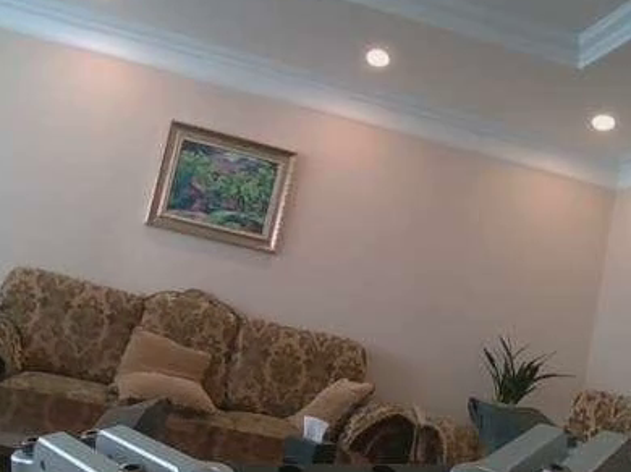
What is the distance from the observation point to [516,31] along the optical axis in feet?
10.41

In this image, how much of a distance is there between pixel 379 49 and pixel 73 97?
70.45 inches

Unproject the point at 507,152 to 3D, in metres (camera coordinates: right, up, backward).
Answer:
(1.257, 0.545, -4.237)

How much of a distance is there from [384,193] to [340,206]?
29.7 centimetres

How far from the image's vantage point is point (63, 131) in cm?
366.9

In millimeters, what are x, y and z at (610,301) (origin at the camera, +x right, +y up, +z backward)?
(1904, -425, -4132)

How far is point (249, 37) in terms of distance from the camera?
12.070 ft

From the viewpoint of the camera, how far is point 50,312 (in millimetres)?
3240

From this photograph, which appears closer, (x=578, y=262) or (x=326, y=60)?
(x=326, y=60)

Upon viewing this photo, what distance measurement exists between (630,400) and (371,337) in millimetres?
1590

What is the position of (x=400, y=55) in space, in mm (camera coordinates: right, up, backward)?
(461, 980, -3513)

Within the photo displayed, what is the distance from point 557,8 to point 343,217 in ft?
5.35

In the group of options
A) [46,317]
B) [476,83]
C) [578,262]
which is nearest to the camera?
[46,317]

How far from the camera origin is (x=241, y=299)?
3761 mm

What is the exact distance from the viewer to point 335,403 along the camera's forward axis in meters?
3.05

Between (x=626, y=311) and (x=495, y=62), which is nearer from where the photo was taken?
(x=495, y=62)

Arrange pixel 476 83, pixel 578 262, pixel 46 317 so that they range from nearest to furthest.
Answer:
1. pixel 46 317
2. pixel 476 83
3. pixel 578 262

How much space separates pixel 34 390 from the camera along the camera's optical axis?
250.4cm

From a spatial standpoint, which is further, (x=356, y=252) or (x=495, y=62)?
(x=356, y=252)

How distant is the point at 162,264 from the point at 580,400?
2.31m

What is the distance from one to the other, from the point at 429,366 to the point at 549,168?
155.4 cm

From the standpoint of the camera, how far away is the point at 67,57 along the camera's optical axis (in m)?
3.73

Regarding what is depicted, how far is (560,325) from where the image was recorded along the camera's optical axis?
417.2 centimetres
